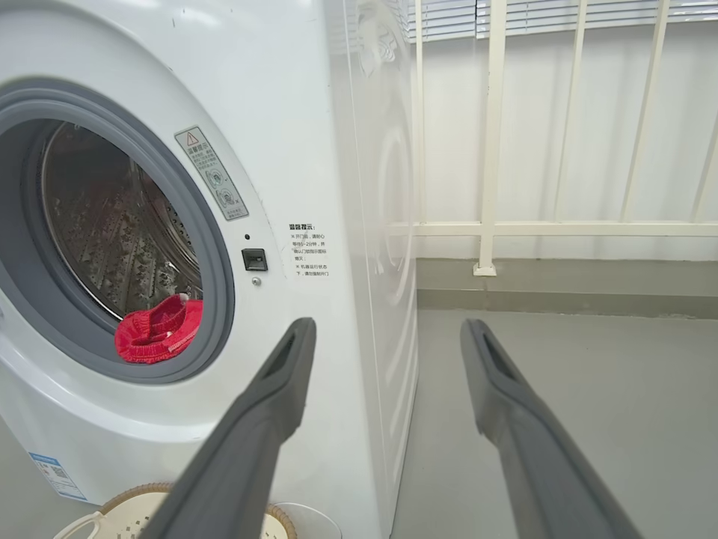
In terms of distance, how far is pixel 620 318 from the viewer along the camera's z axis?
977 millimetres

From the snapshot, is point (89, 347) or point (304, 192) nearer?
point (304, 192)

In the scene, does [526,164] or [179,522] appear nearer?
[179,522]

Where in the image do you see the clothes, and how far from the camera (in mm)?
(159,329), 509 mm

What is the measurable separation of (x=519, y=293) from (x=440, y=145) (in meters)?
0.50

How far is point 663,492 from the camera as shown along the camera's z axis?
529 millimetres

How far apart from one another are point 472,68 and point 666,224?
0.71m

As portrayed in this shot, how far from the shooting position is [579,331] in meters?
0.95

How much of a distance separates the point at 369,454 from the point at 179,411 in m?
0.25

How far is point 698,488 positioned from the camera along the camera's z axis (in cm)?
52.3

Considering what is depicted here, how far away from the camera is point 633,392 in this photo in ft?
2.39

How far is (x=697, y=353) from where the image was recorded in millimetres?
803

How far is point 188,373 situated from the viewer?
16.82 inches

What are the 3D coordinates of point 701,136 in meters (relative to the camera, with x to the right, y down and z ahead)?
(0.951, -0.369, 0.937)

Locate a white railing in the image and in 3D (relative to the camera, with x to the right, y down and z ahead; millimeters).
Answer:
[571,224], at (621, -130, 1036)

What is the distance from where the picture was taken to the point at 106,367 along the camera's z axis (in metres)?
0.47

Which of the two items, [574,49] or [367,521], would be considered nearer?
[367,521]

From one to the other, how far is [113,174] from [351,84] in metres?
0.54

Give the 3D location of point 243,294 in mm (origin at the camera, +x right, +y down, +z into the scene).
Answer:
(-114, 25, 363)
